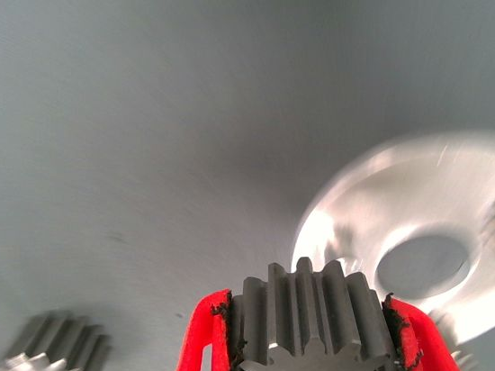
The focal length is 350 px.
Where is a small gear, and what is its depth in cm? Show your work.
Position in the image: (310, 335)
Edge pixels: (242, 355), (389, 333)
Span in the image = sqrt((389 - 242)^2 + (355 - 333)^2) = 149 px
True span: about 3.3 cm
Distance from the camera = focal length * true span / span in the image = 350 * 3.3 / 149 = 7.8 cm
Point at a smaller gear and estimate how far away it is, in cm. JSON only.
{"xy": [52, 365], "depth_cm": 17.9}
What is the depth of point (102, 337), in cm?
20.8
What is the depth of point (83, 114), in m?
0.139
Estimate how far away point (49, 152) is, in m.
0.147
